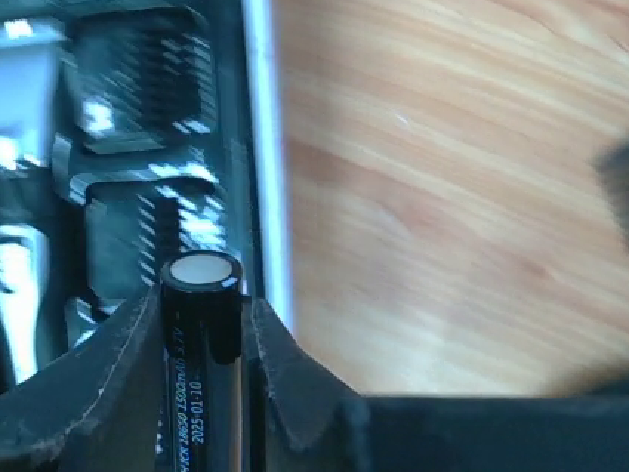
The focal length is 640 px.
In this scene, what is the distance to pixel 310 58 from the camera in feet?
0.878

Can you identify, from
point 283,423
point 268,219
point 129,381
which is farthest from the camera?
point 268,219

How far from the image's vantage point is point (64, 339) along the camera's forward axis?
22.9 cm

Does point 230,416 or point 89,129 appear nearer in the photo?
point 230,416

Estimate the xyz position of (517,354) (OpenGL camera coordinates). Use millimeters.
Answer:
(81, -48, -271)

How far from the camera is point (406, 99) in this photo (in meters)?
0.267

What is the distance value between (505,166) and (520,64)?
4.1 cm

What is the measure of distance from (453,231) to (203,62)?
4.84 inches

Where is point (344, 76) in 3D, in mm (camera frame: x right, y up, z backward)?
(11, 67, -268)

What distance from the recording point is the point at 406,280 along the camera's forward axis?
0.271m

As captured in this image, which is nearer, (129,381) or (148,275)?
(129,381)

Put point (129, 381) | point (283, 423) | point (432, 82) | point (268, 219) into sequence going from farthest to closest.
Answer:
point (432, 82)
point (268, 219)
point (129, 381)
point (283, 423)

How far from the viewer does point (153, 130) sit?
8.67 inches

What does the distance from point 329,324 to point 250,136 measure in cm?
9.6

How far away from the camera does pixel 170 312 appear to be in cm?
13.3

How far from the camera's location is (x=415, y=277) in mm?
271

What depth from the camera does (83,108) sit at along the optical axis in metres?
0.223

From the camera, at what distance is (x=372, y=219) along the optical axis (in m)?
0.270

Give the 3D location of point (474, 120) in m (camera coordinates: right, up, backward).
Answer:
(0.063, 0.047, -0.267)

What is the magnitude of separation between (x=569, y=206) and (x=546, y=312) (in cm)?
4.3

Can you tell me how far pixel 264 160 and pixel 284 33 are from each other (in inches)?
3.25

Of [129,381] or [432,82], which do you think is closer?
[129,381]

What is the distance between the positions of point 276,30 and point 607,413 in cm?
25.2
